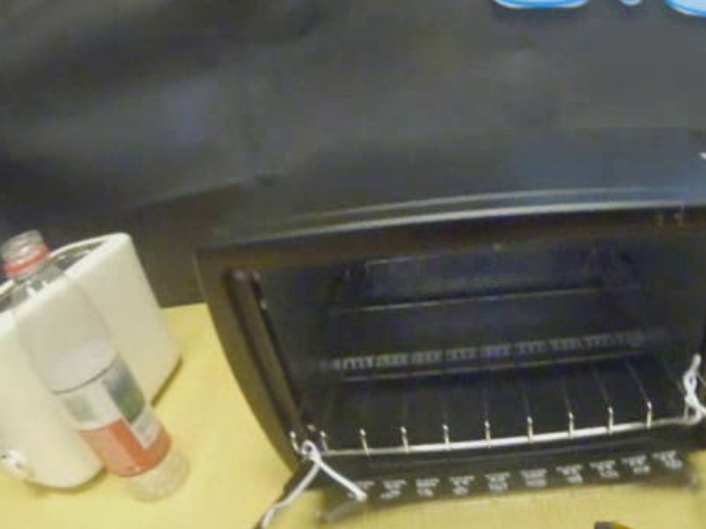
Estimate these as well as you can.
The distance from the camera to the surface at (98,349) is 309 mm.
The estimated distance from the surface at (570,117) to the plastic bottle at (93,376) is 542 mm.
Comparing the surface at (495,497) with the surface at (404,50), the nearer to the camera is the surface at (495,497).
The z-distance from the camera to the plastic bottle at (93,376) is 303 mm.
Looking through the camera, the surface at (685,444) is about 253 mm away.
